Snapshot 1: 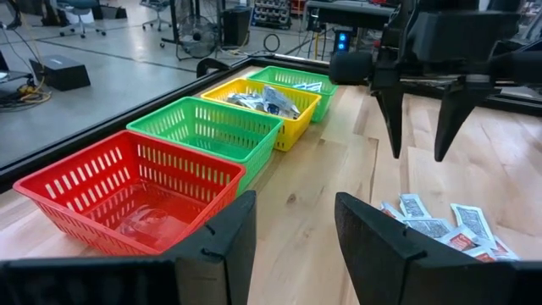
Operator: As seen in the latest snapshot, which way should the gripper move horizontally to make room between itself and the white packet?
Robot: left
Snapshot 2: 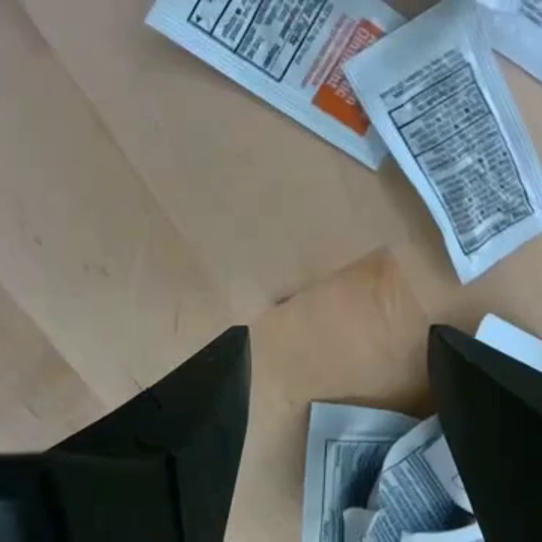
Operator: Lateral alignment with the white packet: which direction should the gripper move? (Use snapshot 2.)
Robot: right
